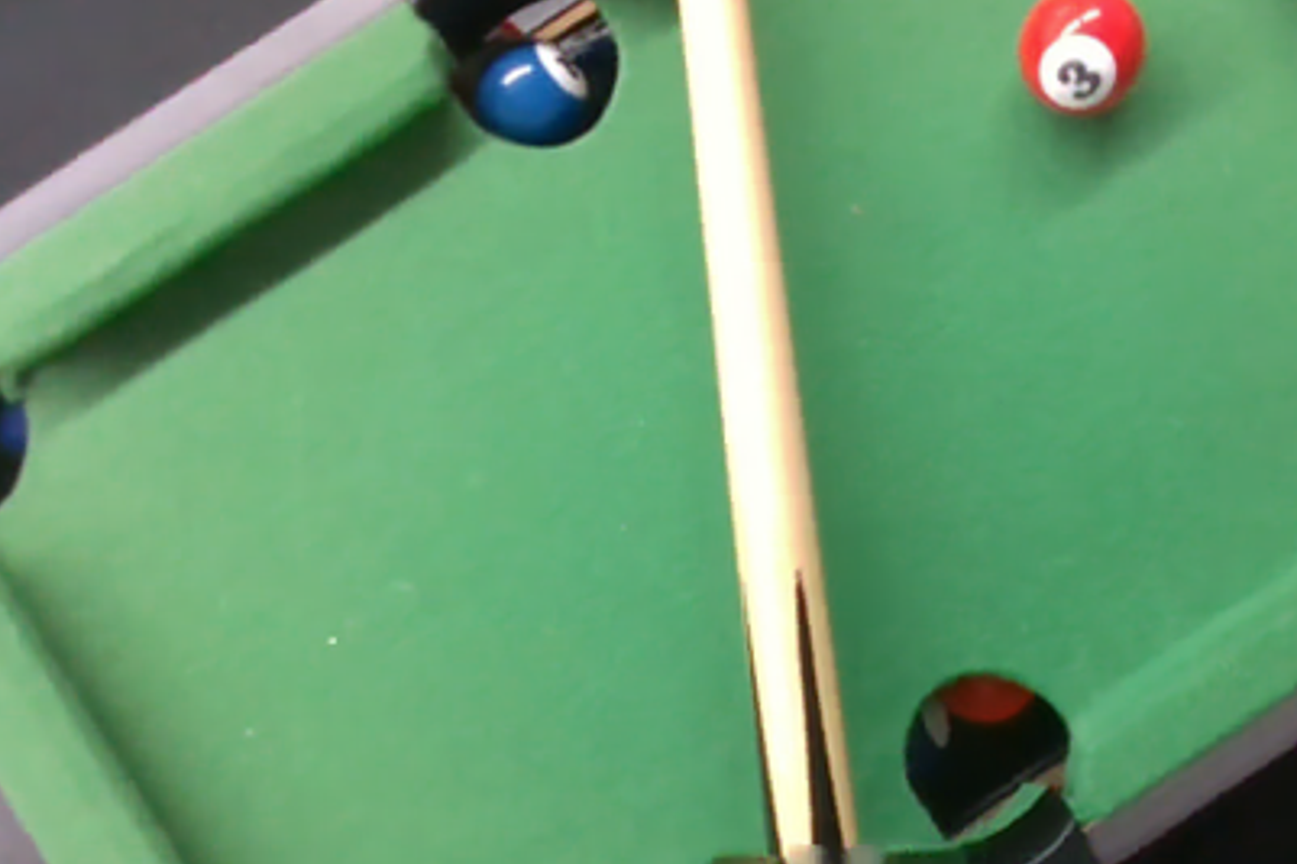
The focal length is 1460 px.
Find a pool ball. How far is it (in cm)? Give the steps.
Location: (1081, 33)
Endpoints: (1020, 48), (1143, 48)
Apparent size = 1143 − 1020 = 123 px
Physical size ≈ 2.4 cm
Depth = focal length × physical size / apparent size = 1460 × 2.4 / 123 = 28.5 cm
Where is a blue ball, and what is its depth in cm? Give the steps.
Location: (535, 108)
Endpoints: (497, 63), (570, 136)
Apparent size = √((570 − 497)² + (136 − 63)²) = 103 px
Physical size ≈ 2.1 cm
Depth = focal length × physical size / apparent size = 1460 × 2.1 / 103 = 29.8 cm
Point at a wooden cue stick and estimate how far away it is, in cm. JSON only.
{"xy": [742, 250], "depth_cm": 28.0}
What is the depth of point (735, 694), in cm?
30.2
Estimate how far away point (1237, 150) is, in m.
0.31
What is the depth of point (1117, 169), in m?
0.31
